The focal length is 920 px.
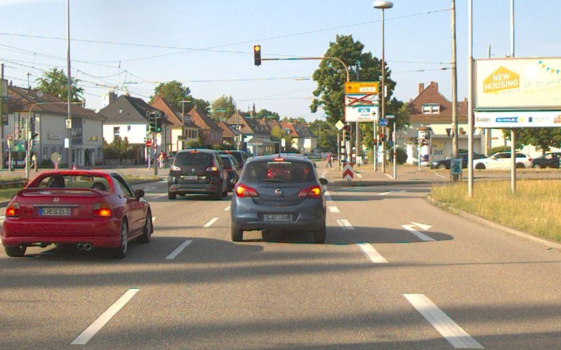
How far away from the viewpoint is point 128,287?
10557 mm

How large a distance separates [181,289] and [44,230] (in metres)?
2.81

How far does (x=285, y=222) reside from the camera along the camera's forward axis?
15.6m

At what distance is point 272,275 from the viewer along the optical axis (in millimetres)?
11667

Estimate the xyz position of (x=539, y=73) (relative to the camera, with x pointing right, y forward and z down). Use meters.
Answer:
(8.19, 28.91, -3.06)

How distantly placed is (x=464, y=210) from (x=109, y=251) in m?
14.2

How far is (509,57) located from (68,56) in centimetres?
1875

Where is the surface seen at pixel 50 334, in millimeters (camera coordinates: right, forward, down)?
(-1945, 7763, 1283)

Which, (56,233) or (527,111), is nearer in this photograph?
(56,233)

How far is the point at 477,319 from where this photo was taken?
28.7 feet

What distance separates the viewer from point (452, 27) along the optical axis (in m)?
52.4

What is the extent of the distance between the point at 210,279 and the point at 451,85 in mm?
42892

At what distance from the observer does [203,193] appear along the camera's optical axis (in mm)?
30639

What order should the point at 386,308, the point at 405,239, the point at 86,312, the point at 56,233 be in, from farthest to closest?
the point at 405,239, the point at 56,233, the point at 386,308, the point at 86,312

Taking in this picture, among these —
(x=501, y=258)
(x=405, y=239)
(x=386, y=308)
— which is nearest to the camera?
(x=386, y=308)

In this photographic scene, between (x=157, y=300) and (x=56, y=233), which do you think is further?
(x=56, y=233)

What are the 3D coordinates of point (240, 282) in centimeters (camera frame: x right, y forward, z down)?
(-48, 1094, 122)

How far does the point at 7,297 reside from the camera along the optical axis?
973 centimetres

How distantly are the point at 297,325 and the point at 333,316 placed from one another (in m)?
0.70

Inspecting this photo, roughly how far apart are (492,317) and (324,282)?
9.23 feet

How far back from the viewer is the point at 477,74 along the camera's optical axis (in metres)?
29.2

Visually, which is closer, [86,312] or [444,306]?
[86,312]

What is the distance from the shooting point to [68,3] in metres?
38.6
